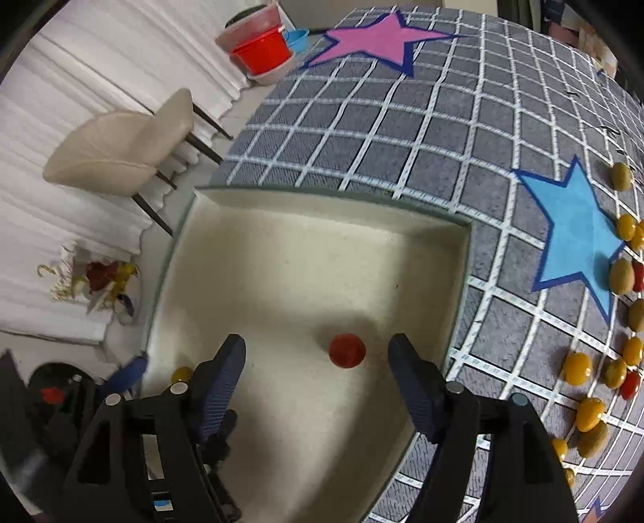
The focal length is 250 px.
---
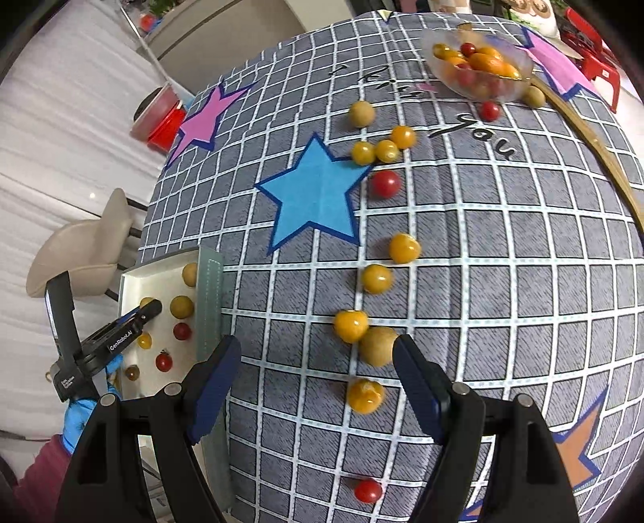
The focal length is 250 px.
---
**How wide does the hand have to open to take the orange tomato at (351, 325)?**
24 mm

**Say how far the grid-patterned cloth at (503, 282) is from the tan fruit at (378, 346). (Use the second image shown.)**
101 mm

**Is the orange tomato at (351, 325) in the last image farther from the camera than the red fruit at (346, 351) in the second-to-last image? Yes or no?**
yes

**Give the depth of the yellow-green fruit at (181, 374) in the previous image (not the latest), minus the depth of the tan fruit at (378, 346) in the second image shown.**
29 mm

